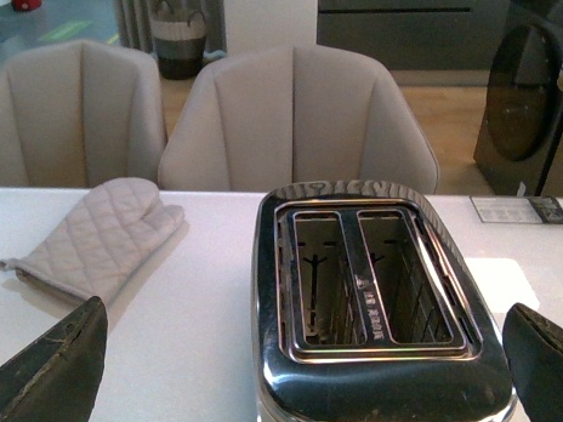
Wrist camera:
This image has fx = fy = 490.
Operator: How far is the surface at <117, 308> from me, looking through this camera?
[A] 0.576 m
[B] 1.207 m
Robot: A
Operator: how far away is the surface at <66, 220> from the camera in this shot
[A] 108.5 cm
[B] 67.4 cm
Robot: B
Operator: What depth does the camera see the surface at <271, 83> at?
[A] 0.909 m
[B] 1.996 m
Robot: A
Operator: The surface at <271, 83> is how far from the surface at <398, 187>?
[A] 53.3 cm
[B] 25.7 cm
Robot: A
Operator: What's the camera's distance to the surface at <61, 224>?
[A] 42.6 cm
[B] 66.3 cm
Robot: B
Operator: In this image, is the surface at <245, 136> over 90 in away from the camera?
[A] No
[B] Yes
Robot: A
